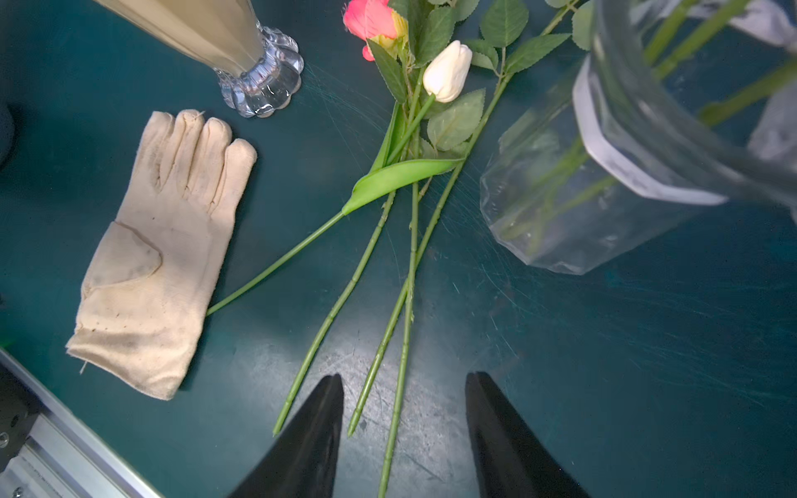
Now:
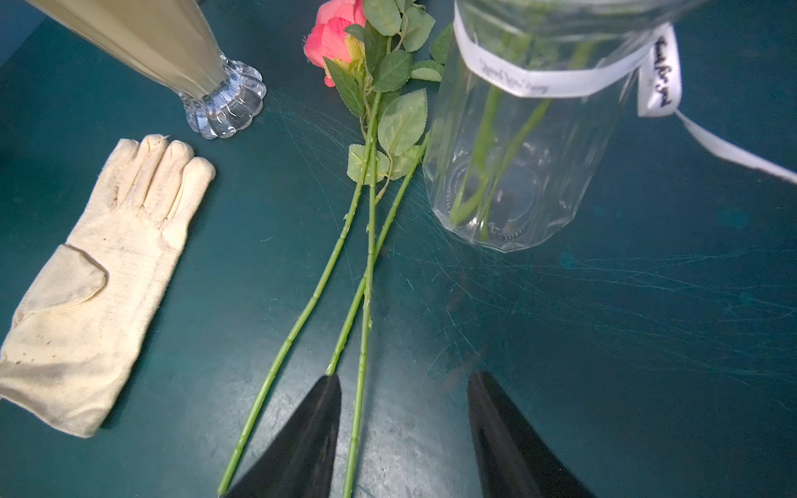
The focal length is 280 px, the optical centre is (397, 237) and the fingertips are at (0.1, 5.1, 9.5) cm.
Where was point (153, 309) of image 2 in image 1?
[210, 290]
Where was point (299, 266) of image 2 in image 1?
[348, 262]
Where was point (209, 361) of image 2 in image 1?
[267, 341]
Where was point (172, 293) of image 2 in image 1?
[227, 275]
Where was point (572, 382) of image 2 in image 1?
[601, 390]
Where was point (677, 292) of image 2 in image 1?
[713, 318]
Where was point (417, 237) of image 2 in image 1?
[464, 242]
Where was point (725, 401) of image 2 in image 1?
[739, 418]
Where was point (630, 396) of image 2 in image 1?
[652, 406]
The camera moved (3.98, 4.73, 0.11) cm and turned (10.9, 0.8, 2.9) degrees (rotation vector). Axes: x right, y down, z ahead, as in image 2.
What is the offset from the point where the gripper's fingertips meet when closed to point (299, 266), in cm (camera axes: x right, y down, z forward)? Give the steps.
Same point in image 1: (348, 262)
Lens distortion: small
Corrected for the turn = (348, 262) rotated by (-10.9, -0.8, -2.9) degrees = (345, 320)
Disparity in y = 320 - 266 = 54 px
Pixels from centre = 320 - 237 = 83 px
Depth = (focal length * move down - pixels from centre * move ahead) / disparity = (280 * 4.73 - 83 * 0.11) / 54 = (1324.4 - 9.13) / 54 = 1315.27 / 54 = 24.4 cm
Right of the camera: about -8.6 cm
Down from the camera: about 2.4 cm
Offset = (right, down, depth) - fingertips = (-8.6, 2.4, 24.4) - (0.1, 5.1, 9.5) = (-8.7, -2.7, 14.9) cm
Between the fingers? no
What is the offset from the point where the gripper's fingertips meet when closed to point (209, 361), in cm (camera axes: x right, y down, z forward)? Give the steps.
Same point in image 1: (267, 341)
Lens distortion: small
Corrected for the turn = (267, 341) rotated by (-10.9, -0.8, -2.9) degrees = (256, 416)
Disparity in y = 416 - 361 = 55 px
Pixels from centre = 416 - 237 = 179 px
Depth = (focal length * move down - pixels from centre * move ahead) / disparity = (280 * 4.73 - 179 * 0.11) / 55 = (1324.4 - 19.69) / 55 = 1304.71 / 55 = 23.7 cm
Right of the camera: about -16.1 cm
Down from the camera: about 9.8 cm
Offset = (right, down, depth) - fingertips = (-16.1, 9.8, 23.7) - (0.1, 5.1, 9.5) = (-16.2, 4.7, 14.2) cm
Between the fingers? no
